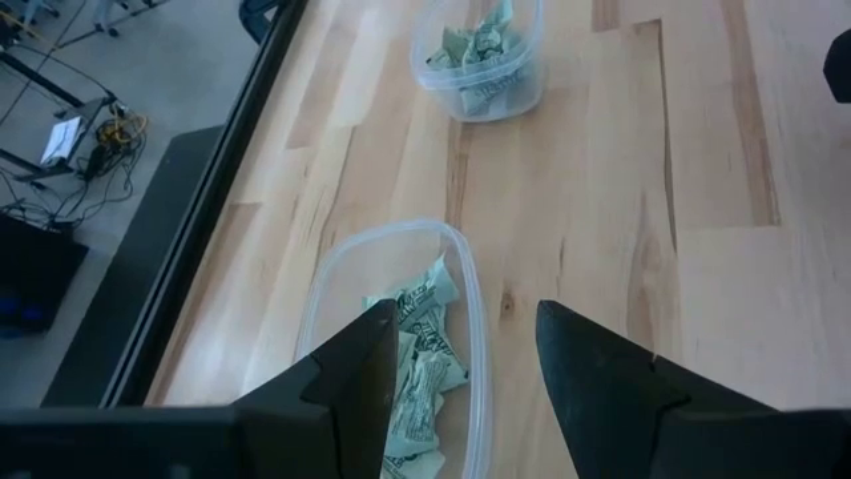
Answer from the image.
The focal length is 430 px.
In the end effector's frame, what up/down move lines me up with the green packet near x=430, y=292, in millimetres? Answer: down 48 millimetres
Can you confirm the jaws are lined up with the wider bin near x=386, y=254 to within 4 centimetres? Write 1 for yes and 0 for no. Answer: 0
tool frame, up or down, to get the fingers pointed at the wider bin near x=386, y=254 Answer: down
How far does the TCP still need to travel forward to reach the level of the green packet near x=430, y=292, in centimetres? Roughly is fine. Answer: 11 centimetres
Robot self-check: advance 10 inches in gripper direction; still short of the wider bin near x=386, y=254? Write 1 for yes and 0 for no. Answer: 0
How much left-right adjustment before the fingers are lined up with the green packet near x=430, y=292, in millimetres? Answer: left 10 millimetres
